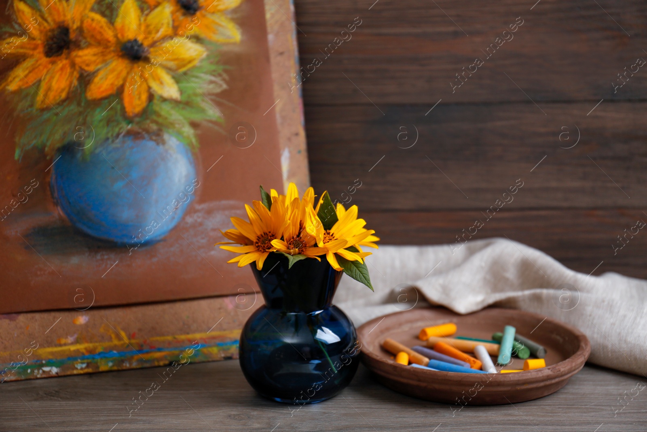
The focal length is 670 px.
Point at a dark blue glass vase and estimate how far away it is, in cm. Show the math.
Position in the image: (298, 334)
Opposite edges: (294, 263), (302, 404)
Size in pixels = sqrt((302 - 294)^2 + (404 - 263)^2) = 141 px
Real size ≈ 11.6 cm
Depth = focal length * real size / size in pixels = 670 * 11.6 / 141 = 55.1 cm
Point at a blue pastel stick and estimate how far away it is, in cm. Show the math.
Position in the image: (439, 356)
Opposite edges: (411, 348), (470, 367)
Size in pixels = sqrt((470 - 411)^2 + (367 - 348)^2) = 62 px
Real size ≈ 5.7 cm
Depth = focal length * real size / size in pixels = 670 * 5.7 / 62 = 61.6 cm
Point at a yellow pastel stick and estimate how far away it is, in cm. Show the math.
Position in the image: (464, 344)
Opposite edges: (427, 339), (498, 349)
Size in pixels = sqrt((498 - 427)^2 + (349 - 339)^2) = 72 px
Real size ≈ 6.7 cm
Depth = focal length * real size / size in pixels = 670 * 6.7 / 72 = 62.3 cm
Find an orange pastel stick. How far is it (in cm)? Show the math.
Position in the image: (457, 354)
Opposite edges: (433, 344), (481, 365)
Size in pixels = sqrt((481 - 433)^2 + (365 - 344)^2) = 52 px
Real size ≈ 4.7 cm
Depth = focal length * real size / size in pixels = 670 * 4.7 / 52 = 60.6 cm
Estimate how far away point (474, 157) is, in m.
0.799
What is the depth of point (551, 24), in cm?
77.1
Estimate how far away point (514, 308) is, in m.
0.695
